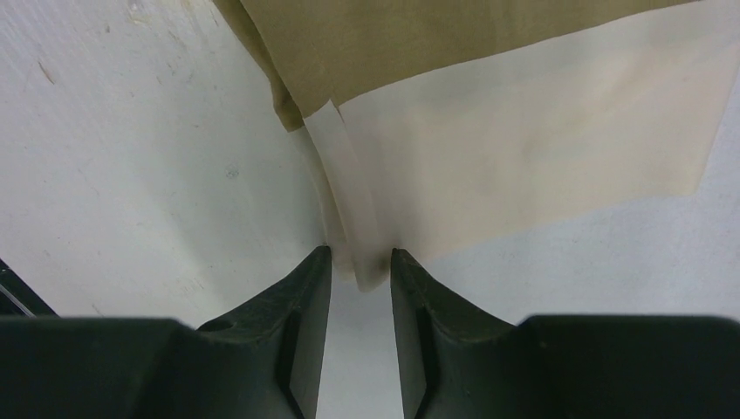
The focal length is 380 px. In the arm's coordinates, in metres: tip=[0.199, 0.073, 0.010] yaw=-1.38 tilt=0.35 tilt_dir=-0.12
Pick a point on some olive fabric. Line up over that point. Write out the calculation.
Olive fabric: pixel (419, 43)
Spot straight below the gripper: (359, 252)
Error right in the picture ≈ 0.018 m
Error up in the picture ≈ 0.077 m
Picture right, in the arm's axes = (cos(yaw), sin(yaw)) = (cos(-1.38), sin(-1.38)) = (0.190, -0.982)
Picture up, in the arm's axes = (-sin(yaw), cos(yaw)) = (0.982, 0.190)
Move = error right × picture right + error up × picture up = 0.018 × (0.190, -0.982) + 0.077 × (0.982, 0.190) = (0.079, -0.003) m
Target = tip + move = (0.199, 0.073) + (0.079, -0.003) = (0.278, 0.070) m
Length of the move = √(0.079² + (-0.003)²) = 0.079 m
Lined up before moving (within 0.02 m)? 0.079 ≥ 0.02, so no
